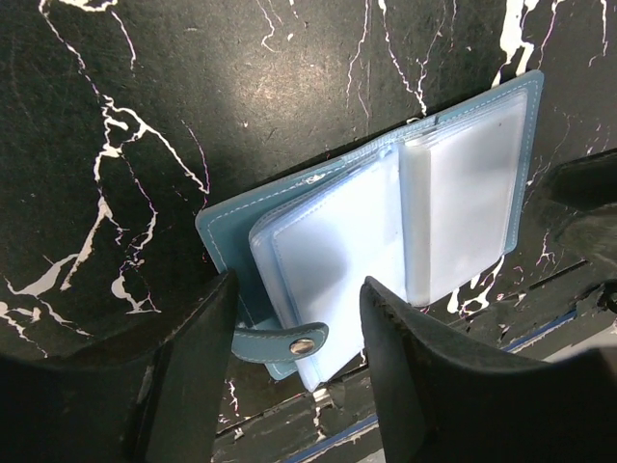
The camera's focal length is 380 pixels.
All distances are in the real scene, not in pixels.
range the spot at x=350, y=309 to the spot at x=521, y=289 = 0.172 m.
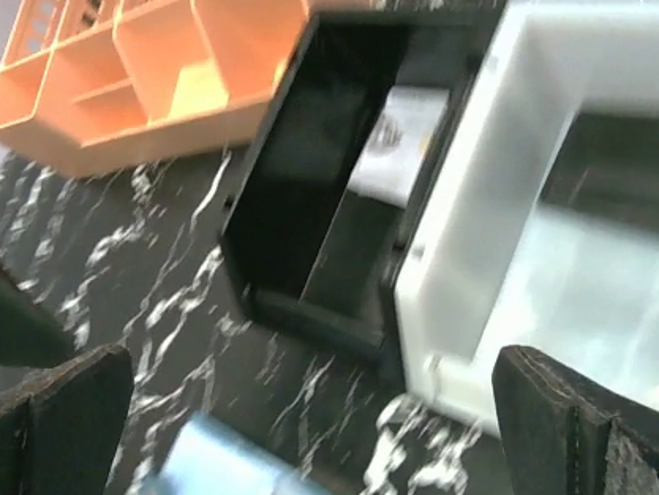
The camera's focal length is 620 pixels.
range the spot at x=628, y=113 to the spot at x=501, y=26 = 0.081 m.
